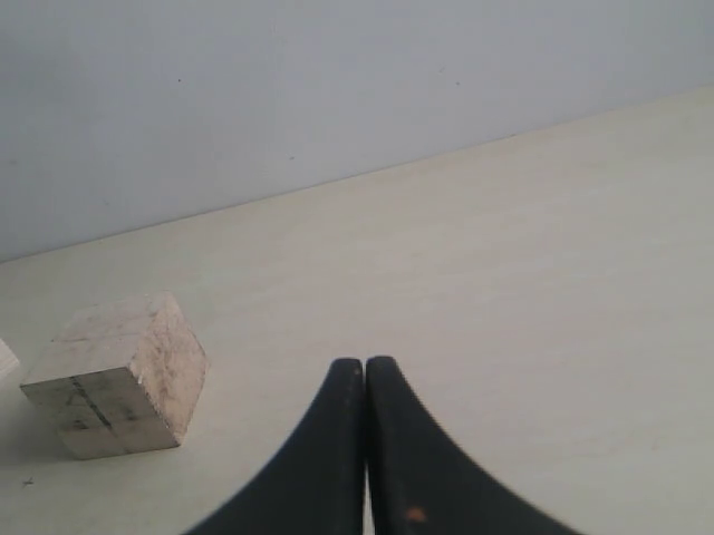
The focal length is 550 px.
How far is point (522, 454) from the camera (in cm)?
31.2
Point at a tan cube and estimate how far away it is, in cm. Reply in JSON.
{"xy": [117, 381], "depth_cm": 35.0}
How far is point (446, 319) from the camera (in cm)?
42.2
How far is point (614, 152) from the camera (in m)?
0.57
